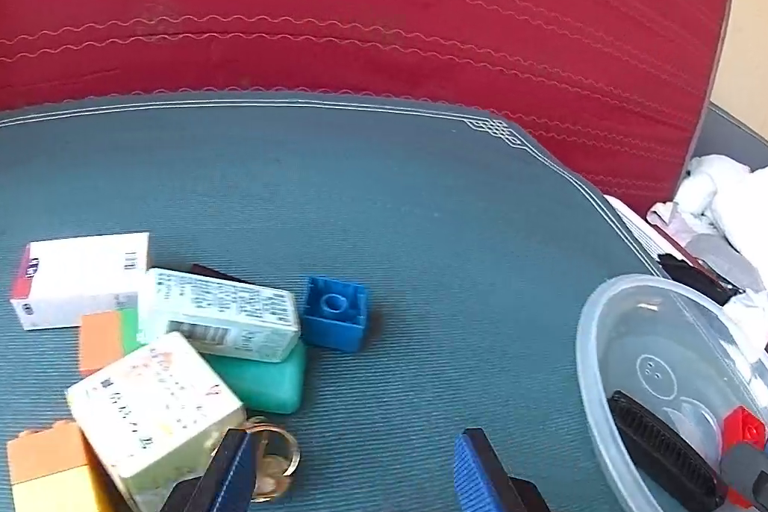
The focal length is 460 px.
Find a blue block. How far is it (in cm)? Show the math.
Position in the image: (334, 313)
Edges: (329, 349), (341, 280)
Apparent size = √((341 - 329)² + (349 - 280)²) = 70 px
Actual size ≈ 3.7 cm
Depth = focal length · actual size / apparent size = 460 · 3.7 / 70 = 24.3 cm
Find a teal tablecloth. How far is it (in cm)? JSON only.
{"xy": [239, 182], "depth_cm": 33.2}
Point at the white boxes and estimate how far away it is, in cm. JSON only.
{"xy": [83, 279], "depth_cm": 20.1}
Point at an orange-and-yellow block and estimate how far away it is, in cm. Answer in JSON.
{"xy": [57, 488], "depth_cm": 12.6}
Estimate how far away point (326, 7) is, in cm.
50.0
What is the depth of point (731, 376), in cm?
26.1
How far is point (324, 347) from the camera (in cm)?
23.3
